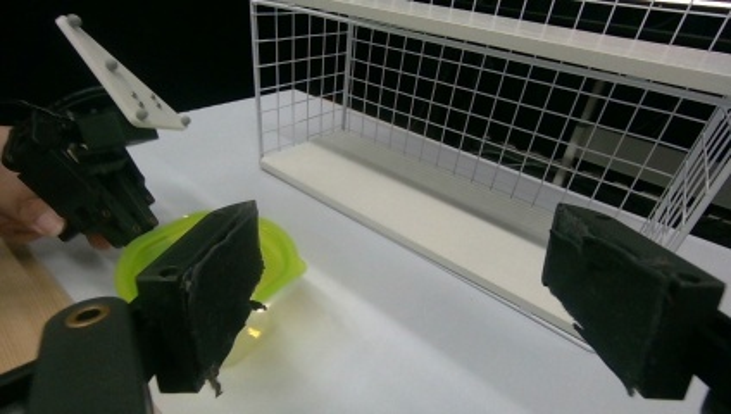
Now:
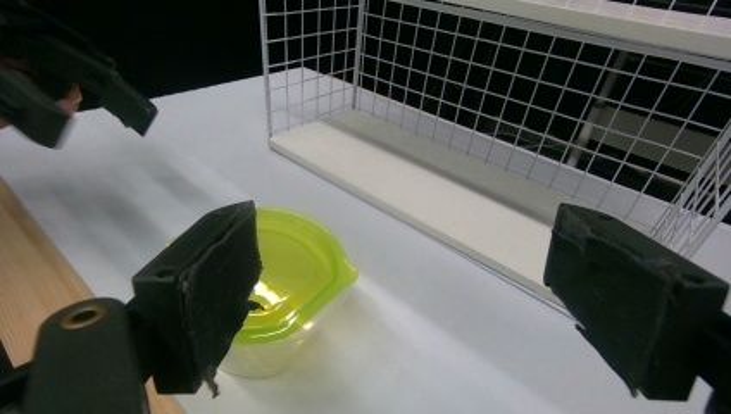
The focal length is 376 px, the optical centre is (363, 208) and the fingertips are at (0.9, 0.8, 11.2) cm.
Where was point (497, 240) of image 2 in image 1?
[482, 256]
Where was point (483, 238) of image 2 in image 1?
[469, 255]
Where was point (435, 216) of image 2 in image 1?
[422, 233]
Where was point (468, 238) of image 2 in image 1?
[454, 255]
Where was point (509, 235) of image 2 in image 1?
[494, 251]
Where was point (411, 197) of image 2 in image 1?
[398, 215]
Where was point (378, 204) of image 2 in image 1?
[367, 222]
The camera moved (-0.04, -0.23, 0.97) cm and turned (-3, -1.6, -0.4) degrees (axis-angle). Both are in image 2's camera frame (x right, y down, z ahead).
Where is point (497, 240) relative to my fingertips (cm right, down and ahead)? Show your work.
Same point in image 1: (482, 256)
Lens distortion: small
Corrected for the turn = (482, 256) rotated by (3, 1.6, 0.4) degrees = (493, 237)
Shift in x = 493 - 497 = -4 px, too small to triangulate
Depth ≈ 33.3 cm
Right of the camera = (x - centre x) · depth / focal length = (497 - 363) · 33.3 / 376 = 11.9 cm
Down from the camera = (y - centre y) · depth / focal length = (240 - 208) · 33.3 / 376 = 2.8 cm
Offset = (right, down, depth) - fingertips = (11.9, 2.8, 33.3) - (0.9, 0.8, 11.2) = (11.0, 2.0, 22.1) cm
Is that point where the fingertips would close? no
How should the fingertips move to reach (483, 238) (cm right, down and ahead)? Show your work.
Same point in image 1: (469, 255)
Lens distortion: small
Corrected for the turn = (469, 255) rotated by (3, 1.6, 0.4) degrees = (480, 236)
Shift in x = 480 - 483 = -3 px, too small to triangulate
Depth ≈ 33.3 cm
Right of the camera = (x - centre x) · depth / focal length = (483 - 363) · 33.3 / 376 = 10.6 cm
Down from the camera = (y - centre y) · depth / focal length = (238 - 208) · 33.3 / 376 = 2.7 cm
Offset = (right, down, depth) - fingertips = (10.6, 2.7, 33.3) - (0.9, 0.8, 11.2) = (9.7, 1.9, 22.1) cm
Is that point where the fingertips would close? no
